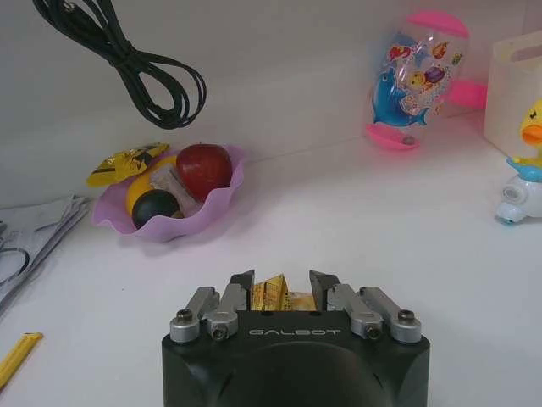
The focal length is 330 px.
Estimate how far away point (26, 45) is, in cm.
45.6
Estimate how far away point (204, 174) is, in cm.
44.0
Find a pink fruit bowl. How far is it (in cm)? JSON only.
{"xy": [110, 212], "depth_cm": 45.0}
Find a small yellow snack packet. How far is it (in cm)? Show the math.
Pixel: (127, 163)
Opposite edges: (87, 180), (169, 146)
Size in the image = sqrt((169 - 87)^2 + (180 - 146)^2) = 89 px
Physical size: about 13.6 cm
Distance from the camera = focal length * physical size / size in the image = 330 * 13.6 / 89 = 50.4 cm
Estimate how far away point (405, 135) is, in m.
0.44
